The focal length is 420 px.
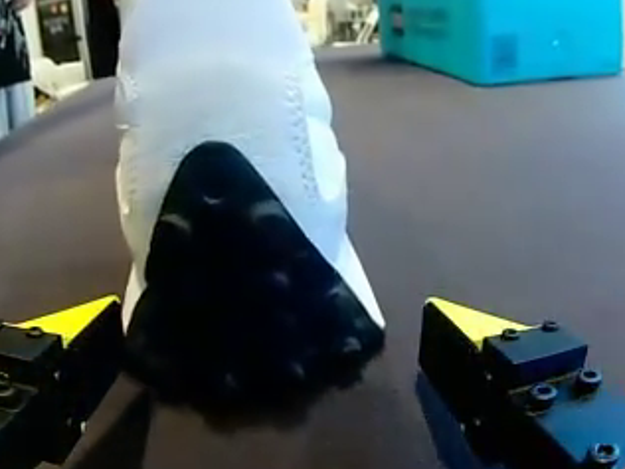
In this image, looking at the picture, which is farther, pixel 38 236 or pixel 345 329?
pixel 38 236

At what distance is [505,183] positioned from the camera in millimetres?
235

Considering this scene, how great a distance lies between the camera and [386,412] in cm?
11.6

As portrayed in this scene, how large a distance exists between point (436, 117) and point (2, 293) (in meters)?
0.357

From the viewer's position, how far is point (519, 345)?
0.232 ft

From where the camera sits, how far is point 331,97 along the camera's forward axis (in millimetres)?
461

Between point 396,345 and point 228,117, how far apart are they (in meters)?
0.096

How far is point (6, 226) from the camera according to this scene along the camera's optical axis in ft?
0.745

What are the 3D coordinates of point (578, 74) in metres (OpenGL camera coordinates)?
(0.383, 0.202, -0.470)

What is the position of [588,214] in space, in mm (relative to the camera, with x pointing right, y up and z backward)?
(150, 3, -191)

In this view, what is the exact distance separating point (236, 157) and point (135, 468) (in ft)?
0.305

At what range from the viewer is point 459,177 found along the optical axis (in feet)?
0.820

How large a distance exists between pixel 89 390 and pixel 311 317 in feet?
0.205

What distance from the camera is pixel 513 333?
0.077m

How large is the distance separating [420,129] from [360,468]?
0.946 ft

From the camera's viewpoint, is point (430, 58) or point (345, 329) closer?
point (345, 329)

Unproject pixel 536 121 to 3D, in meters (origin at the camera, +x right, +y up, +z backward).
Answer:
(0.205, 0.092, -0.328)

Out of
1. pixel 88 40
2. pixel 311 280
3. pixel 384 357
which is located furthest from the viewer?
pixel 88 40

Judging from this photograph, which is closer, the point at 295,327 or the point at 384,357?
the point at 295,327

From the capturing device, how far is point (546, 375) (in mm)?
65

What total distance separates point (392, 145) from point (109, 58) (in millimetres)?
3603

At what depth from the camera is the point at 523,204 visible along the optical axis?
211 millimetres

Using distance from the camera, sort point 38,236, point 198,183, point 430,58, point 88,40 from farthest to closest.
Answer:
point 88,40 → point 430,58 → point 38,236 → point 198,183
